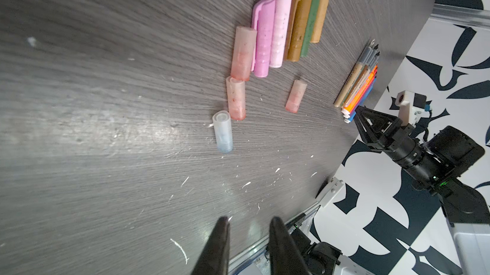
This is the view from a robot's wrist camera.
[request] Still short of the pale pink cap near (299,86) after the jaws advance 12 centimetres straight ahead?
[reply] Yes.
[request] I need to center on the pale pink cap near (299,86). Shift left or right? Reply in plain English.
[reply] For alignment with the pale pink cap near (299,86), the direction of travel is right.
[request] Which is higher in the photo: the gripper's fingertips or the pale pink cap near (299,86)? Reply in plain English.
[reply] The pale pink cap near (299,86) is higher in the photo.
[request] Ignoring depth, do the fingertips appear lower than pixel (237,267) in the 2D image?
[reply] No.
